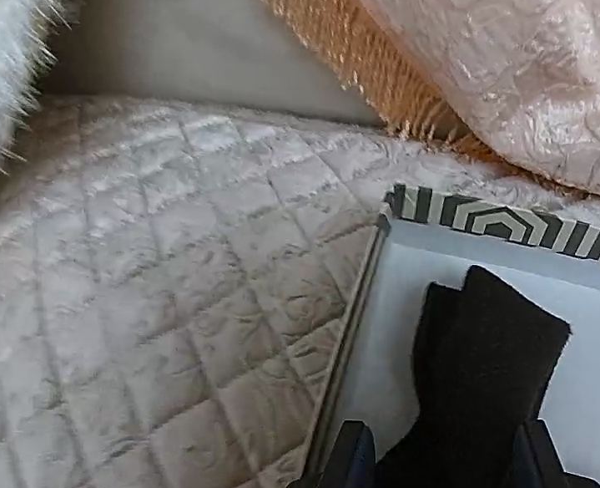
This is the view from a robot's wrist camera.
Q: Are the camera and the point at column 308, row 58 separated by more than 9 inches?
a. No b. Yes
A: b
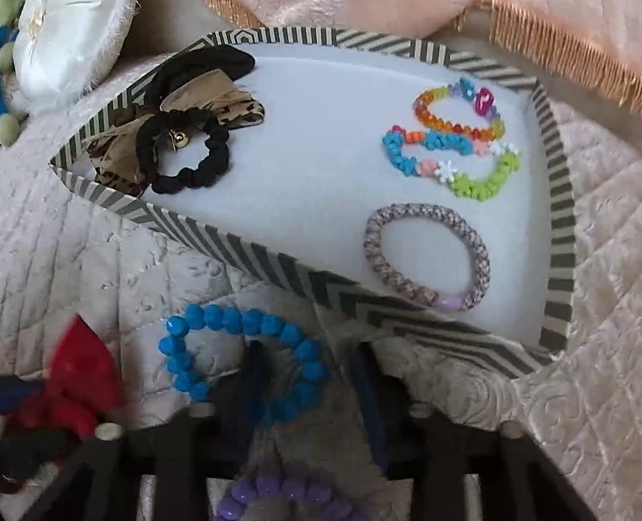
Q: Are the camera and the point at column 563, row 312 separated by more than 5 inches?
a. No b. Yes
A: a
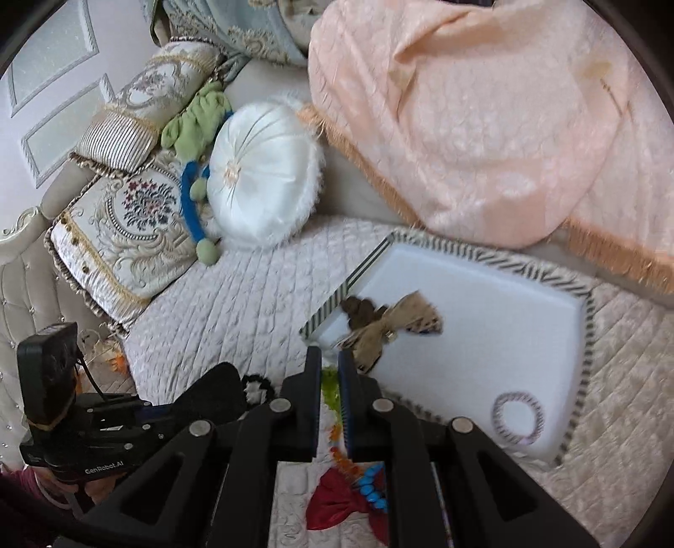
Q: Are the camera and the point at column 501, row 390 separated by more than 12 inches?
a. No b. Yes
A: a
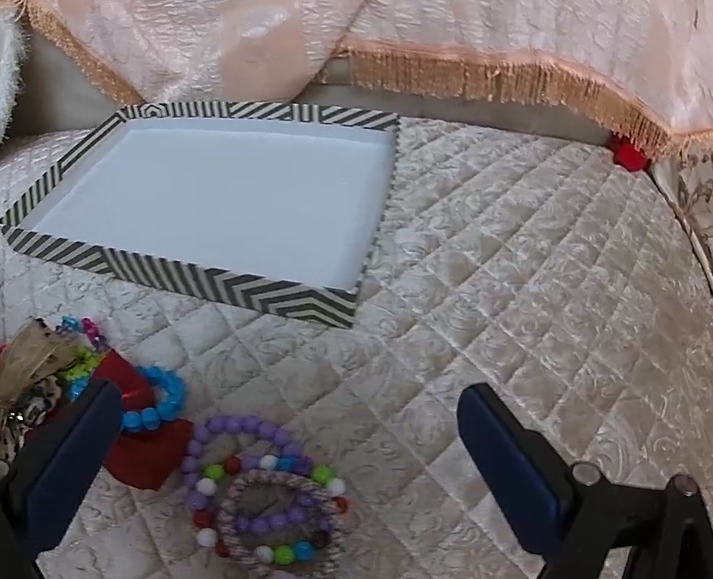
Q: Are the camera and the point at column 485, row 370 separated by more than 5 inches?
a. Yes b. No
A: a
